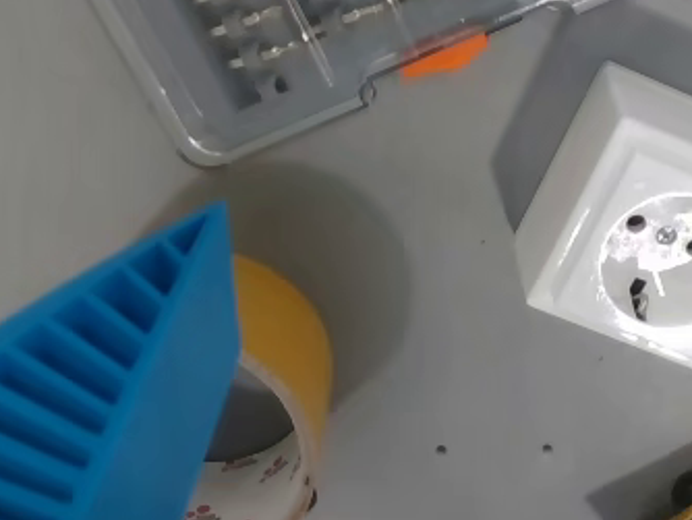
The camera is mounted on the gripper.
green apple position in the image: Green apple not found.
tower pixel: Not visible.
